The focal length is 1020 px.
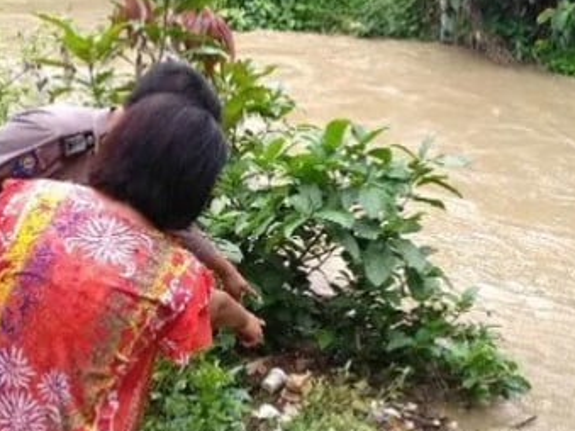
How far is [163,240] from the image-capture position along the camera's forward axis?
5.56 feet

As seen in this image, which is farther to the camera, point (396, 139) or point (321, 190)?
point (396, 139)

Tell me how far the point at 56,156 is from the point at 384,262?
220cm

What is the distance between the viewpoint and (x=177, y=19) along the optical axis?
4.05m

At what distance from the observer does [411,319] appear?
4.57m

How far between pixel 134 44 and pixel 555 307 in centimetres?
290

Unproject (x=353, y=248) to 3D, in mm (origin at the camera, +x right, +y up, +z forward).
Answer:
(268, -135, 4164)

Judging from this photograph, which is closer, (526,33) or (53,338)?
(53,338)

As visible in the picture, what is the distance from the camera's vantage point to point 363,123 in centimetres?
947

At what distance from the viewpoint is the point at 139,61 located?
4207 millimetres

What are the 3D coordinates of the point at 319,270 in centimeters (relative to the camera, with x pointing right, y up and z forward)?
(15, -25, 464)

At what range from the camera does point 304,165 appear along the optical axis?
420 cm

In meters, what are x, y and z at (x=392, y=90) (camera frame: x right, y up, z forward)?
(1.08, 1.29, 10.62)

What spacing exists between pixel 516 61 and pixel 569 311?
22.2 ft

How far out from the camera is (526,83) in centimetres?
1109

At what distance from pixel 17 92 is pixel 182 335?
12.6 feet

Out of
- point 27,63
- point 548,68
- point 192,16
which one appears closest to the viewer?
point 192,16

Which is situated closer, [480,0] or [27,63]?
[27,63]

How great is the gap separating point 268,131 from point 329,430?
1.54 meters

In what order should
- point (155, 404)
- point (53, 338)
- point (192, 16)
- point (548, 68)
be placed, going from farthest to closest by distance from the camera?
point (548, 68) → point (192, 16) → point (155, 404) → point (53, 338)

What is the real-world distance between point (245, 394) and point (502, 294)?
8.57ft

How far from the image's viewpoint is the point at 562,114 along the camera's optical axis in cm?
992

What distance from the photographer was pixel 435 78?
11.2 meters
